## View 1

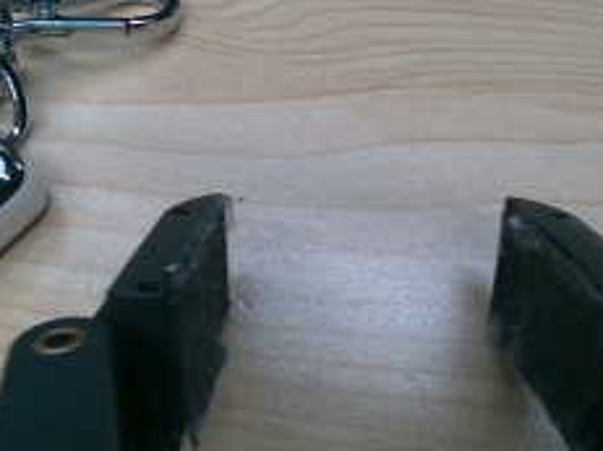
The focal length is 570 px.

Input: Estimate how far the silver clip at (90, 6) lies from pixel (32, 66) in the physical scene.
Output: About 2.2 cm
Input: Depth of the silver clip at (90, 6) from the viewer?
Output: About 14.7 cm
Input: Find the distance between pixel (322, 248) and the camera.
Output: About 11.4 cm
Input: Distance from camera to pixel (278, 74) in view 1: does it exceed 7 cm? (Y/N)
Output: Y
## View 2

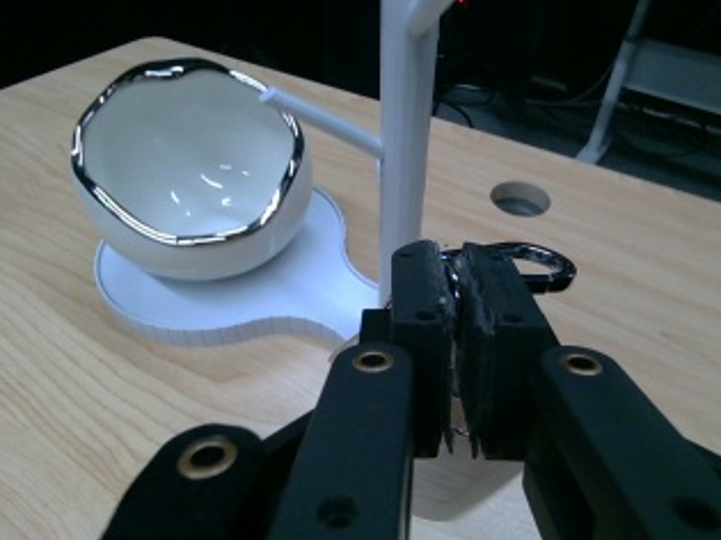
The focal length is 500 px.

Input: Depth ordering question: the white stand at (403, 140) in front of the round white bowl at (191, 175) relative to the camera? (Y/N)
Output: Y
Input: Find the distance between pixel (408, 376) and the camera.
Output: About 7.0 cm
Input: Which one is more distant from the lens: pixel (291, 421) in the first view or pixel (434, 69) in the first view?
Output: Pixel (434, 69) in the first view
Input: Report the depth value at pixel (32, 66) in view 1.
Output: About 13.9 cm
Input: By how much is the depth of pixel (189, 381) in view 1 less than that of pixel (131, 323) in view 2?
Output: 24.1 cm
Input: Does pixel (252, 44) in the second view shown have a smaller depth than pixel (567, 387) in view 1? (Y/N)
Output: N
